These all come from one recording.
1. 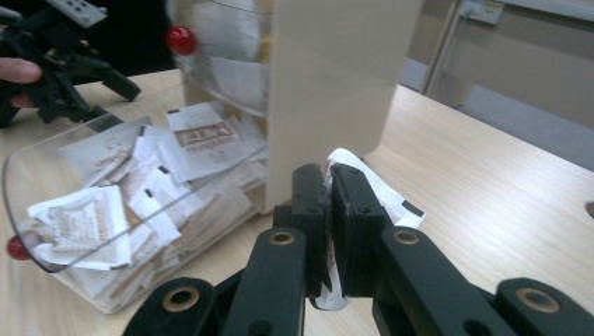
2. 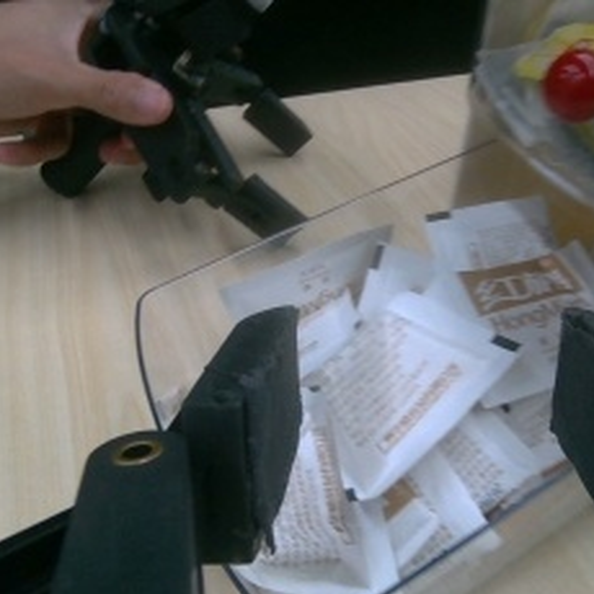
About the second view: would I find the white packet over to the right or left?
Right
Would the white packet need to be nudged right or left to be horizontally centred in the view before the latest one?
Right
